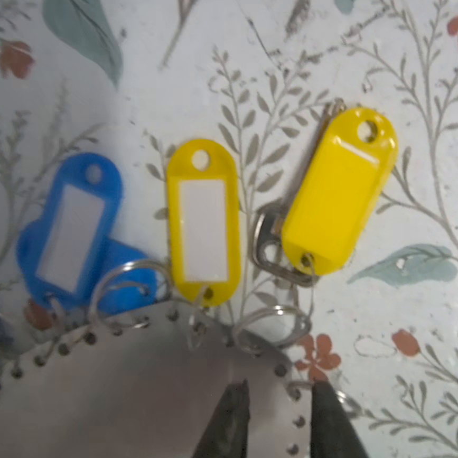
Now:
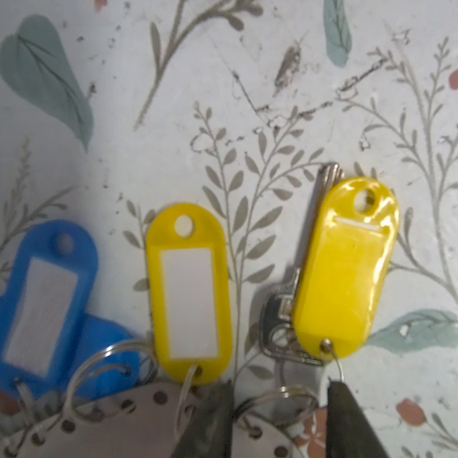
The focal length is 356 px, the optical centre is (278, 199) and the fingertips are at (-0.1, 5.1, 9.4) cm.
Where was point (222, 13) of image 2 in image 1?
out of view
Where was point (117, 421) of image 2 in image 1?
[134, 335]
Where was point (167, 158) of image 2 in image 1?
[187, 97]
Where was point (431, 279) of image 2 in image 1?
[427, 215]
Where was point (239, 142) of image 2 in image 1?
[252, 83]
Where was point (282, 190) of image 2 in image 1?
[290, 129]
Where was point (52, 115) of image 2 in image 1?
[87, 57]
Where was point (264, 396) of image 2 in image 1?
[263, 314]
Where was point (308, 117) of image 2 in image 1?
[316, 61]
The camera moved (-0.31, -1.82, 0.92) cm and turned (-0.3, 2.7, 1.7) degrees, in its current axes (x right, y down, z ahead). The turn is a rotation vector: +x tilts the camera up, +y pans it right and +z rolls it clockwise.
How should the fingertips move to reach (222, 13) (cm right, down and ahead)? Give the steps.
Same point in image 1: out of view, so can't triangulate
Estimated depth ≈ 9.3 cm
Right of the camera ≈ -1.5 cm
Down from the camera ≈ -4.5 cm
From the fingertips = (right, down, depth) - fingertips = (-1.5, -4.5, 9.3) - (-0.1, 5.1, 9.4) = (-1.4, -9.6, -0.1) cm
Between the fingers? no
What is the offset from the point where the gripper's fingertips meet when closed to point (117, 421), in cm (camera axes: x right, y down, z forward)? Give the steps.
Same point in image 1: (134, 335)
Lens distortion: small
Without the rotation = (134, 335) rotated by (0.3, -2.7, -1.7) degrees = (119, 340)
Parallax in y = 340 - 421 = -81 px
Pixels from centre = 340 - 199 = 141 px
Depth = (focal length * move down - pixels from centre * move ahead) / parallax = (356 * (-1.82) - 141 * 0.92) / (-81) = (-647.92 - 129.72) / (-81) = -777.64 / (-81) = 9.6 cm
Right of the camera ≈ -4.3 cm
Down from the camera ≈ 5.6 cm
From the fingertips = (right, down, depth) - fingertips = (-4.3, 5.6, 9.6) - (-0.1, 5.1, 9.4) = (-4.2, 0.5, 0.2) cm
Between the fingers? maybe
